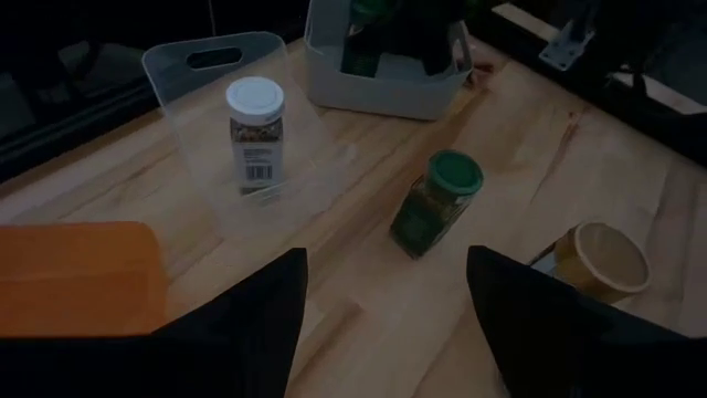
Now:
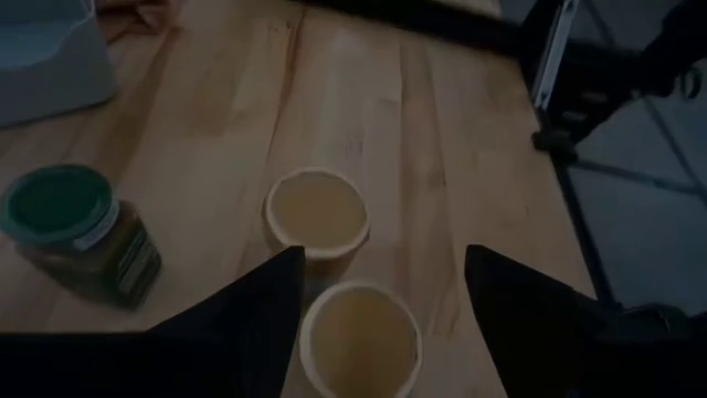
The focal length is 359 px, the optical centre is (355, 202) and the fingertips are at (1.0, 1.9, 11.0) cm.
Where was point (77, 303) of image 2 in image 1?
[384, 236]
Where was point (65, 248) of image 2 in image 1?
[446, 196]
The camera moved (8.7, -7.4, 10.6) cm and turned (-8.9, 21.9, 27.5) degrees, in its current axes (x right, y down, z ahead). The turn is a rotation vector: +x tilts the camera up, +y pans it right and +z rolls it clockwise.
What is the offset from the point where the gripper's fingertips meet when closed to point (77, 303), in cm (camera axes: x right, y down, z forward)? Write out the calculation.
In image 1: (384, 236)
Lens distortion: small
Without the rotation = (384, 236) rotated by (8.9, -21.9, -27.5) degrees = (248, 198)
Parallax in x = 248 - 77 = 171 px
Pixels from centre = 248 - 355 = -107 px
Depth = (focal length * move right - pixels from centre * move ahead) / parallax = (359 * 8.7 - (-107) * 10.6) / 171 = (3123.3 - (-1134.2)) / 171 = 4257.5 / 171 = 24.9 cm
Right of the camera ~ -19.6 cm
Down from the camera ~ 7.1 cm
Offset = (right, down, depth) - fingertips = (-19.6, 7.1, 24.9) - (1.0, 1.9, 11.0) = (-20.6, 5.2, 13.9) cm
Between the fingers? no
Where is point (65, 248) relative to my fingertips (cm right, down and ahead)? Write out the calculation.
In image 1: (446, 196)
Lens distortion: small
Without the rotation = (446, 196) rotated by (8.9, -21.9, -27.5) degrees = (285, 133)
Parallax in x = 285 - 65 = 220 px
Pixels from centre = 285 - 355 = -70 px
Depth = (focal length * move right - pixels from centre * move ahead) / parallax = (359 * 8.7 - (-70) * 10.6) / 220 = (3123.3 - (-742)) / 220 = 3865.3 / 220 = 17.6 cm
Right of the camera ~ -14.5 cm
Down from the camera ~ 2.3 cm
Offset = (right, down, depth) - fingertips = (-14.5, 2.3, 17.6) - (1.0, 1.9, 11.0) = (-15.5, 0.4, 6.6) cm
Between the fingers? no
